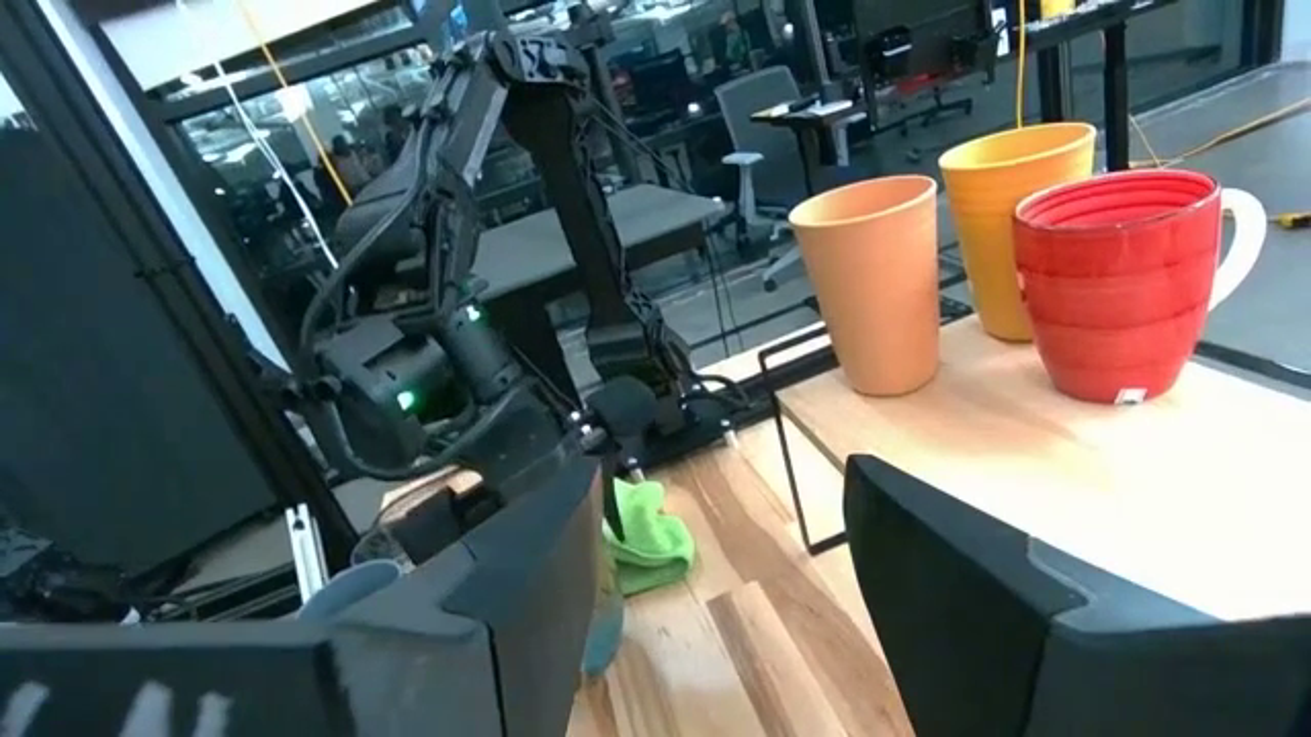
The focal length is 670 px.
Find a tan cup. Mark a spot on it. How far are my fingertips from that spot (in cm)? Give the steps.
Where the fingertips would meet: at (735, 482), depth ≈ 10.9 cm
Tan cup: at (867, 224), depth ≈ 37.0 cm
Ahead = object depth - fingertip depth = 37.0 - 10.9 = 26.1 cm
Right of the fingertips ≈ 9.9 cm
Down from the fingertips ≈ -9.9 cm
Total distance = √(ahead² + right² + down²) = √(26.1² + 9.9² + (-9.9)²) = 29.6 cm
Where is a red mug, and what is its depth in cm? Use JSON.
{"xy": [1117, 232], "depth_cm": 31.4}
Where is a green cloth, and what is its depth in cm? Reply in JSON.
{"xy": [652, 551], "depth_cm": 57.1}
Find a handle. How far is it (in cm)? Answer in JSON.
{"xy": [1240, 203], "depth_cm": 34.5}
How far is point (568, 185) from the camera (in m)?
0.603
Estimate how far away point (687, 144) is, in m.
3.950
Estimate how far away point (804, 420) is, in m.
0.446
